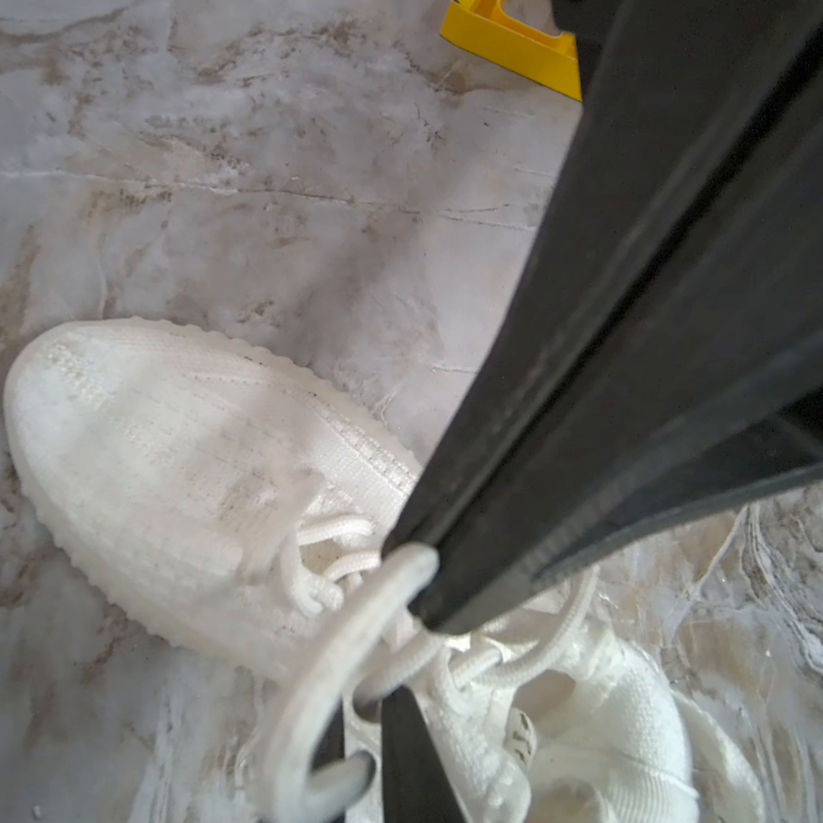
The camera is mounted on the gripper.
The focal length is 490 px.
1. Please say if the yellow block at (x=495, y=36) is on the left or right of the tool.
right
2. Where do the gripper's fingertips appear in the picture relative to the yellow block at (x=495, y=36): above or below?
below
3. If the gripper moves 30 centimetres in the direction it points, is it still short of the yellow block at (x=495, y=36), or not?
no
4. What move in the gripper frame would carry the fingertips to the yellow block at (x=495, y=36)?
right 6.5 centimetres / up 14.6 centimetres / forward 23.7 centimetres
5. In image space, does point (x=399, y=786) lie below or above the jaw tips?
below
